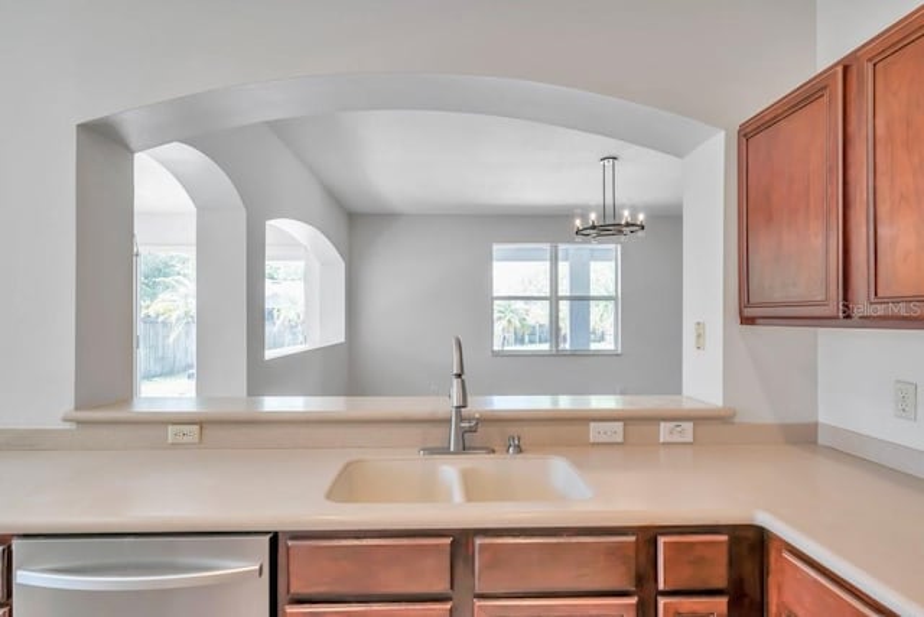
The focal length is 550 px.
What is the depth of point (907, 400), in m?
1.557
